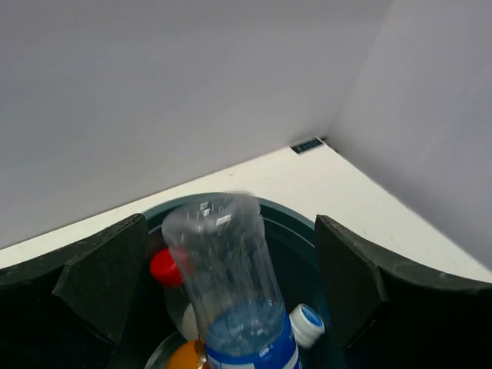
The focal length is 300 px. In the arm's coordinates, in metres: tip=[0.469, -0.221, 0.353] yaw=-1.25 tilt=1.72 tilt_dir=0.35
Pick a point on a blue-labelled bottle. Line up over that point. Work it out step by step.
Blue-labelled bottle: at (234, 341)
Where the gripper would land: (209, 301)
Error right in the picture ~ 0.021 m
Error up in the picture ~ -0.017 m
Picture right, in the arm's axes = (cos(yaw), sin(yaw)) = (cos(-1.25), sin(-1.25)) = (0.315, -0.949)
Picture up, in the arm's axes = (-sin(yaw), cos(yaw)) = (0.949, 0.315)
Move = error right * picture right + error up * picture up = 0.021 * (0.315, -0.949) + (-0.017) * (0.949, 0.315) = (-0.010, -0.025) m
Goal = tip + move = (0.469, -0.221) + (-0.010, -0.025) = (0.459, -0.246) m
Distance to move = sqrt((-0.010)**2 + (-0.025)**2) = 0.027 m
Lined up to begin with (within 0.02 m)? 0.027 >= 0.02, so no
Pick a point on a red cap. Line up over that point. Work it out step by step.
Red cap: at (164, 270)
Where the gripper would land: (209, 301)
Error right in the picture ~ -0.038 m
Error up in the picture ~ 0.047 m
Picture right, in the arm's axes = (cos(yaw), sin(yaw)) = (cos(-1.25), sin(-1.25)) = (0.315, -0.949)
Picture up, in the arm's axes = (-sin(yaw), cos(yaw)) = (0.949, 0.315)
Move = error right * picture right + error up * picture up = -0.038 * (0.315, -0.949) + 0.047 * (0.949, 0.315) = (0.033, 0.051) m
Goal = tip + move = (0.469, -0.221) + (0.033, 0.051) = (0.502, -0.170) m
Distance to move = sqrt(0.033**2 + 0.051**2) = 0.061 m
Lined up to begin with (within 0.02 m)? 0.061 >= 0.02, so no
